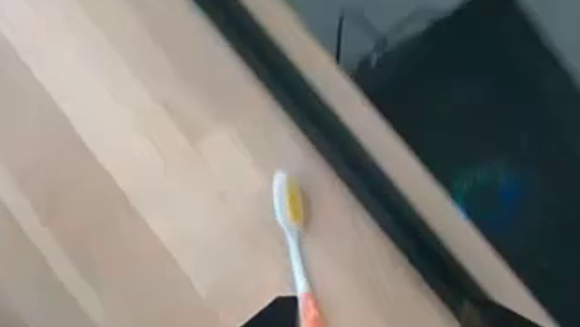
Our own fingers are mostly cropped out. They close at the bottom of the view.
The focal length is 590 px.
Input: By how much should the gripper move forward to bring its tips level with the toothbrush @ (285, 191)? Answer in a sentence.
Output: Counting only the direction the gripper points, the toothbrush @ (285, 191) is ahead of the jaw tips by 8.5 in.
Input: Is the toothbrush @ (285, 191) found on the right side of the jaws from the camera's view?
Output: No
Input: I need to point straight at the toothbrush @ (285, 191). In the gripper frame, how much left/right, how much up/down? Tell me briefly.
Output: It's 1.5 in left and 1.7 in down.
